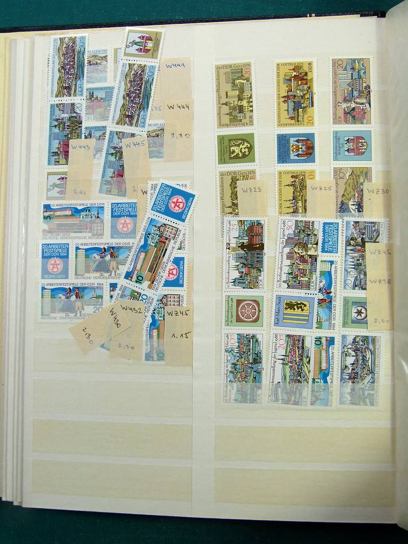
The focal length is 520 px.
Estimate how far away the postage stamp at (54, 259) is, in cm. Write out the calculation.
Edge pixels: (54, 243), (54, 279)
Physical size ≈ 2.3 cm
Size in pixels = 279 - 243 = 36 px
Distance = focal length · physical size / size in pixels = 520 · 2.3 / 36 = 33.2 cm
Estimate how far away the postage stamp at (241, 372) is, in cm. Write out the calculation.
Edge pixels: (243, 333), (243, 403)
Physical size ≈ 4.0 cm
Size in pixels = 403 - 333 = 70 px
Distance = focal length · physical size / size in pixels = 520 · 4.0 / 70 = 29.7 cm
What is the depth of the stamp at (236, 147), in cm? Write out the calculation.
Edge pixels: (217, 149), (254, 149)
Physical size ≈ 2.2 cm
Size in pixels = 254 - 217 = 37 px
Distance = focal length · physical size / size in pixels = 520 · 2.2 / 37 = 30.9 cm
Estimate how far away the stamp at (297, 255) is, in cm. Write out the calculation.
Edge pixels: (300, 219), (296, 290)
Physical size ≈ 4.1 cm
Size in pixels = √((300 - 296)² + (290 - 219)²) = 71 px
Distance = focal length · physical size / size in pixels = 520 · 4.1 / 71 = 30.0 cm
